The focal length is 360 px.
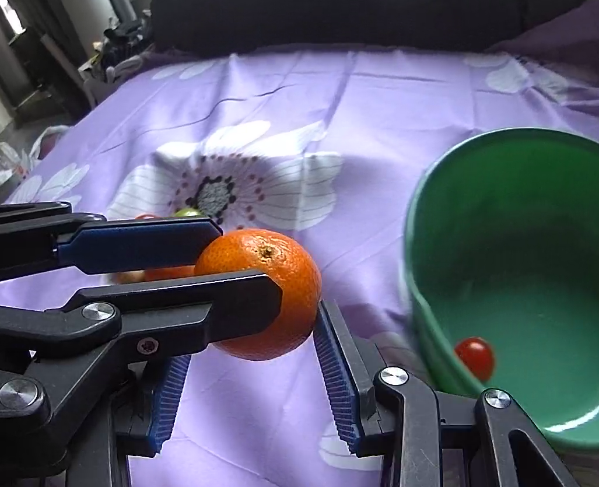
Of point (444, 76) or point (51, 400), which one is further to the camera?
point (444, 76)

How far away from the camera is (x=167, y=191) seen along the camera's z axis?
342 millimetres

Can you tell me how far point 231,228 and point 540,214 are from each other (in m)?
0.256

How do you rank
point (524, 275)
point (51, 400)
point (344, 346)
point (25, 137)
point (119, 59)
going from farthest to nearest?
1. point (25, 137)
2. point (119, 59)
3. point (524, 275)
4. point (344, 346)
5. point (51, 400)

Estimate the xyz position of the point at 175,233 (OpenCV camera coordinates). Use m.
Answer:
(-0.043, -0.003, 0.120)

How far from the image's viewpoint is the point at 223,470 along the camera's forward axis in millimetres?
163

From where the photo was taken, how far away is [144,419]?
0.064m

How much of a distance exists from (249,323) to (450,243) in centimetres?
18.1

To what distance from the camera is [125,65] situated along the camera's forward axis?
660mm

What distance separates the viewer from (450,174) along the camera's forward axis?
204 mm

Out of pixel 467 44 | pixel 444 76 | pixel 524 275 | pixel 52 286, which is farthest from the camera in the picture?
pixel 467 44

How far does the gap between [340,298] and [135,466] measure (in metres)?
0.157

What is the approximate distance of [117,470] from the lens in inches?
1.92

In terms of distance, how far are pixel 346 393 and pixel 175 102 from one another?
1.743 ft

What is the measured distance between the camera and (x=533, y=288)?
0.212 meters

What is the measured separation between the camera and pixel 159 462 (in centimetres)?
16.4

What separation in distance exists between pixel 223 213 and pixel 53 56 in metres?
1.370

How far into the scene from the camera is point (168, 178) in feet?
1.134

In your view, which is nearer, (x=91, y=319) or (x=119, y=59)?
(x=91, y=319)

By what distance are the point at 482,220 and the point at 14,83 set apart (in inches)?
109.16

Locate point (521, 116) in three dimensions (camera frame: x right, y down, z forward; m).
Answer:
(0.248, -0.131, 0.321)

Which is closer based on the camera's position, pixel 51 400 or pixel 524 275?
pixel 51 400

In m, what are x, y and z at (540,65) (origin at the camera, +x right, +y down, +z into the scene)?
(0.353, -0.239, 0.380)
